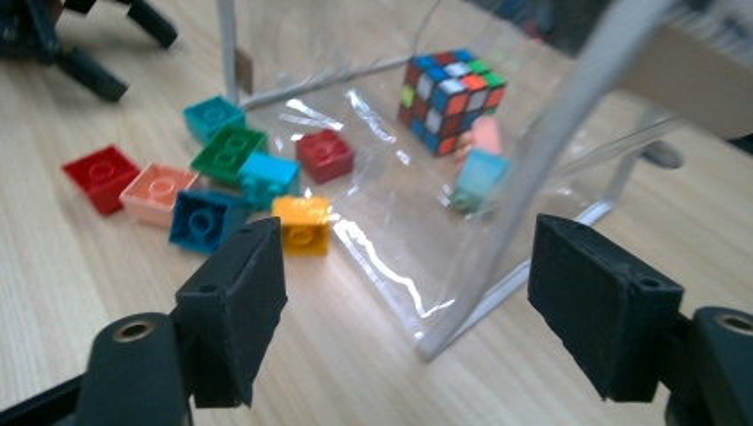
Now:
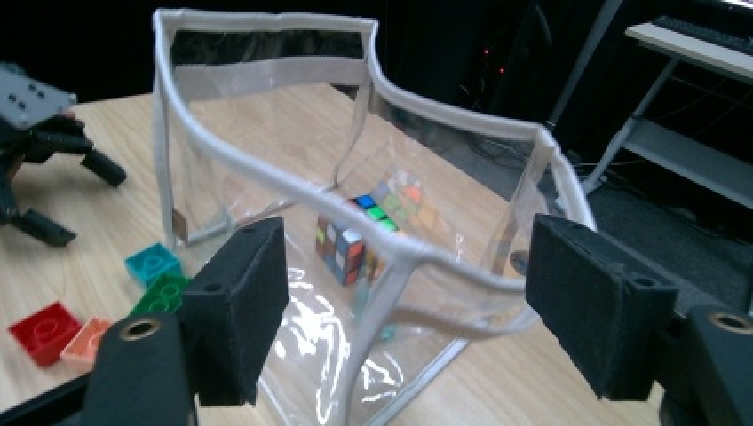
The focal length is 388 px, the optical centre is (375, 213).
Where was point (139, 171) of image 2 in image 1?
[192, 36]
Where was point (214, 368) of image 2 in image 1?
on the gripper
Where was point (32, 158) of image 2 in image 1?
[74, 6]
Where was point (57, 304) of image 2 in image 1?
[112, 148]
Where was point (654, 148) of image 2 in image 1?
out of view
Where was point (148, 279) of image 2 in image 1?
[209, 131]
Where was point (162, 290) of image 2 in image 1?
[227, 142]
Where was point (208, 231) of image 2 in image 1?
[272, 93]
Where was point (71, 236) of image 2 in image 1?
[122, 88]
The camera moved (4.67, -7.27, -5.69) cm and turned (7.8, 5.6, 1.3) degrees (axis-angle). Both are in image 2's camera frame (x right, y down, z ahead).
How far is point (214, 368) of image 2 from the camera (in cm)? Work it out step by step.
In image 1: it moves with the camera, so can't triangulate
Estimated depth: about 6.8 cm
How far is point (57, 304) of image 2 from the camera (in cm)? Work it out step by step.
In image 1: (112, 148)
Lens distortion: small
Corrected for the turn = (112, 148) rotated by (-7.8, -5.6, -1.3) degrees = (56, 205)
Shift in y = 205 - 304 = -99 px
Pixels from centre = 205 - 213 = -8 px
Depth = (focal length * move down - pixels from centre * move ahead) / shift = (388 * (-7.27) - (-8) * (-5.69)) / (-99) = (-2820.76 - 45.52) / (-99) = -2866.28 / (-99) = 29.0 cm
